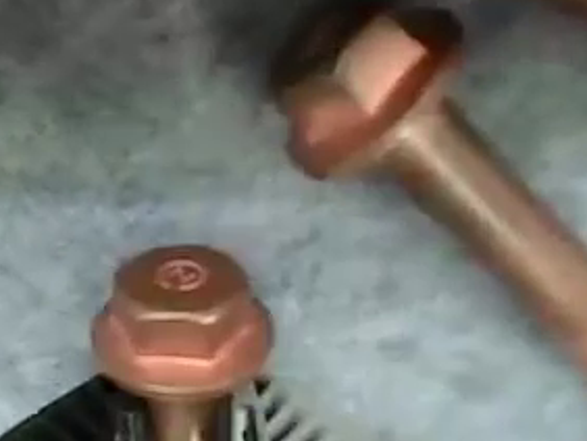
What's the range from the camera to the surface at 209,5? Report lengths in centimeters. The depth is 9.3 centimeters.
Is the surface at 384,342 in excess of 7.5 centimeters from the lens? yes
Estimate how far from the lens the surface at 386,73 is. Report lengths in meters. It's about 0.081 meters away.
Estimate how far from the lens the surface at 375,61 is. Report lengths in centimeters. 8.1 centimeters, roughly.
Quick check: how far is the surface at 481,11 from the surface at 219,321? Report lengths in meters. About 0.040 meters.
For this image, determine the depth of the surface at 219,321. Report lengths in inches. About 3.8 inches.
